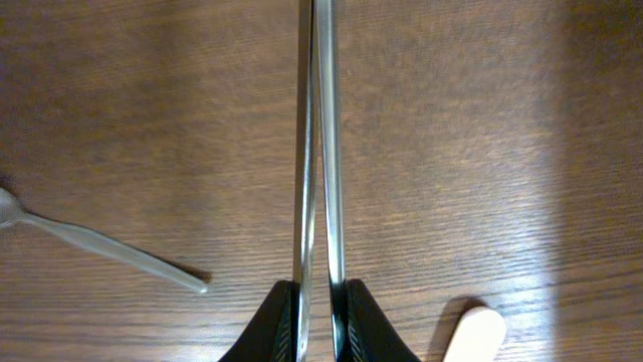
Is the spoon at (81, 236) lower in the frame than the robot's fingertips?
No.

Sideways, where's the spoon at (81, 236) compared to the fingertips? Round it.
12 centimeters left, approximately.

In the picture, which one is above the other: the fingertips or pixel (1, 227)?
Pixel (1, 227) appears above the fingertips in the picture.

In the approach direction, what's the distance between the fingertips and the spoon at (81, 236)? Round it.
Roughly 6 centimeters ahead of the tips.

